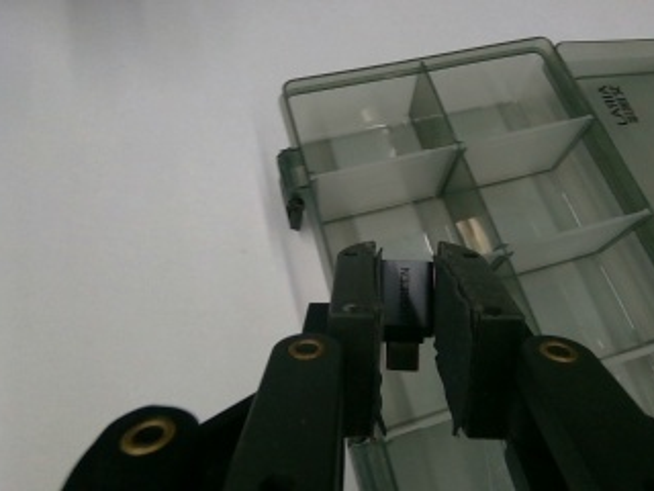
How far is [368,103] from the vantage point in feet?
0.692

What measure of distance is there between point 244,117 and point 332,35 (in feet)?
0.251

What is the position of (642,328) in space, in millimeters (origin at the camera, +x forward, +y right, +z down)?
(187, 141, 37)

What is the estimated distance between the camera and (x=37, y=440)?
18.0 cm

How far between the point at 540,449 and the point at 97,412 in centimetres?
17.7

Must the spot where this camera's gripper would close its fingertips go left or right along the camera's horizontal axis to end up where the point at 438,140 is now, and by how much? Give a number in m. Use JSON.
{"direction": "right", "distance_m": 0.033}

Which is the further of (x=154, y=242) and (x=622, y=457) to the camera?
(x=154, y=242)

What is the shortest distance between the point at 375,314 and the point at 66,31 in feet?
0.930

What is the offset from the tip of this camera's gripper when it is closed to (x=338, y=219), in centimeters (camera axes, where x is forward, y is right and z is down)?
(10.1, -1.2, -1.9)

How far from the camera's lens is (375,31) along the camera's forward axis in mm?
263

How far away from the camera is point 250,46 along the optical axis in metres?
0.260

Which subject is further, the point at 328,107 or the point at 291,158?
the point at 328,107

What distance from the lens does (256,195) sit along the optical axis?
0.722 feet

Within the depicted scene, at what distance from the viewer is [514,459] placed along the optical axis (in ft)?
0.219

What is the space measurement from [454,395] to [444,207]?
0.146 m

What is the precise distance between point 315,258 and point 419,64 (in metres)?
0.101

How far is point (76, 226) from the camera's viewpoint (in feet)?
0.709

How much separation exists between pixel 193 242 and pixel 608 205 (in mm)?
203

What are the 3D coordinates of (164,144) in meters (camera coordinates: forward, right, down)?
(0.234, -0.082, -0.052)

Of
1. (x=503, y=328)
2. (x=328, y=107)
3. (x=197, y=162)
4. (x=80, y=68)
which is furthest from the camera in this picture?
(x=80, y=68)

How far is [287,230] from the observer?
0.697 feet

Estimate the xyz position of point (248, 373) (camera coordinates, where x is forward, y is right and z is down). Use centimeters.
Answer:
(18.7, -3.2, 5.3)

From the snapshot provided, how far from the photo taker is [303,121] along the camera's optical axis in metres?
0.211

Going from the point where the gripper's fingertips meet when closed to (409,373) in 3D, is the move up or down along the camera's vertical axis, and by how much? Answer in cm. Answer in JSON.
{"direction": "down", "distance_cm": 4.7}

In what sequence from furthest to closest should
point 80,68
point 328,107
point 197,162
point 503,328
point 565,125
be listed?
point 80,68 → point 197,162 → point 328,107 → point 565,125 → point 503,328

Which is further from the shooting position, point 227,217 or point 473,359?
point 227,217

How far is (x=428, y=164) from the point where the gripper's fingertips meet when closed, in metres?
0.087
